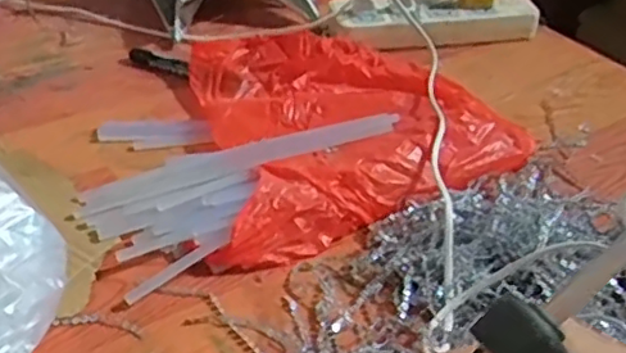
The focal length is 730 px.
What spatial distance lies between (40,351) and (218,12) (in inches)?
21.61

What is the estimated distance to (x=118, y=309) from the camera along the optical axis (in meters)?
0.474

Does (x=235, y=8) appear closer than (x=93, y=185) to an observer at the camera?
No

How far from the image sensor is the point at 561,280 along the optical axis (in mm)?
479

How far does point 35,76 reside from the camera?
717mm

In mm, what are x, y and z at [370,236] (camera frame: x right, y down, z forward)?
(42, 45, 537)

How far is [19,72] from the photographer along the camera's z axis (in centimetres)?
72.6

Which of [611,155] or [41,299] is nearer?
[41,299]

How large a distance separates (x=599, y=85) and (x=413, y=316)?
1.476 ft

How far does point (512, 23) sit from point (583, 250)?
454 mm

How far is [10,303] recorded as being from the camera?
0.389m

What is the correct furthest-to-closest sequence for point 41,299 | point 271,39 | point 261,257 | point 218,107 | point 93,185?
1. point 271,39
2. point 218,107
3. point 93,185
4. point 261,257
5. point 41,299

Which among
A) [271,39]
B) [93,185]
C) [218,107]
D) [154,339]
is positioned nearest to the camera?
[154,339]

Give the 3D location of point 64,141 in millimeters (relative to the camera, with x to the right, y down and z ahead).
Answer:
(-217, -30, 632)

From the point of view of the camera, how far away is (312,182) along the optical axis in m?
0.551

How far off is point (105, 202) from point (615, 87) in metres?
0.541

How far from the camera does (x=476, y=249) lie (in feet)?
1.644

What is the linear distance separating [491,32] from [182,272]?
51.2 cm

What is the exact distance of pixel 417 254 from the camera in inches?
19.92

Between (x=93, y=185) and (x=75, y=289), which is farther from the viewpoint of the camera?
(x=93, y=185)

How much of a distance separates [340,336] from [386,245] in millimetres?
89

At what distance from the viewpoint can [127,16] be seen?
873mm

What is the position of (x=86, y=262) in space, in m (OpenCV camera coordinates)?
(-0.157, 0.059, 0.498)
